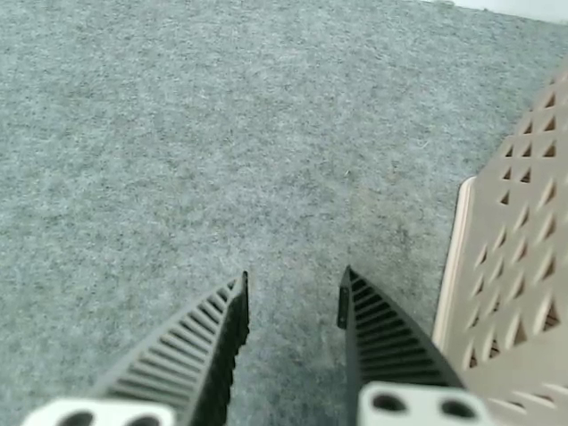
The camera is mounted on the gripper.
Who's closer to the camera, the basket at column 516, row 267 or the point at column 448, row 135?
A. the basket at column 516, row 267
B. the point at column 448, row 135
A
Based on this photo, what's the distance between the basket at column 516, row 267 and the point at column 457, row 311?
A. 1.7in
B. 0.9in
A
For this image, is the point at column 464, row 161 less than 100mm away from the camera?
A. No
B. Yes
A
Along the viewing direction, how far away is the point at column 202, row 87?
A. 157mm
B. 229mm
B
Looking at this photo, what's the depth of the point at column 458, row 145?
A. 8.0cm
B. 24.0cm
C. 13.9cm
B
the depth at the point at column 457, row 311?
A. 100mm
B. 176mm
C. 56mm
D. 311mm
B
